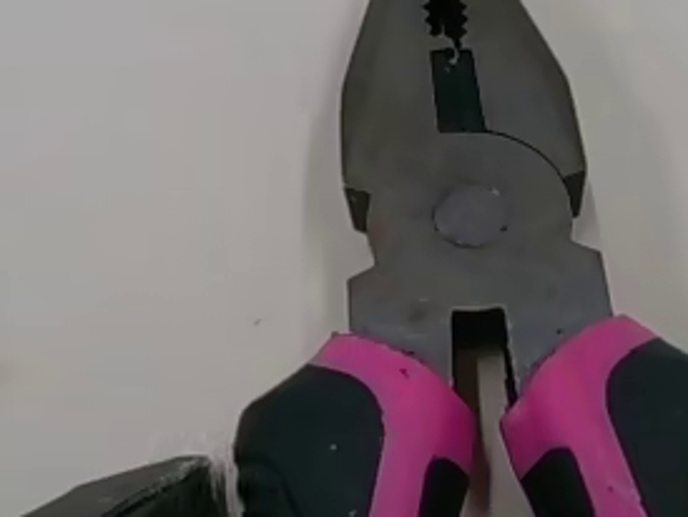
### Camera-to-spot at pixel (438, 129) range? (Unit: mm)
About 109 millimetres

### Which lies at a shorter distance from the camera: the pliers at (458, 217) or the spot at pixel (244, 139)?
The pliers at (458, 217)

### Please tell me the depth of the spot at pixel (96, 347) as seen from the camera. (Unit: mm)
About 115 millimetres

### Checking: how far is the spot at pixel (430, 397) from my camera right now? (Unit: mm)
About 89 millimetres

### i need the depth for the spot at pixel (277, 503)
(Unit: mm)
About 85 millimetres

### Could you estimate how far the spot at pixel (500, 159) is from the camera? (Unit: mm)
About 105 millimetres

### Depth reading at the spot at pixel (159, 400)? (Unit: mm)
About 110 millimetres

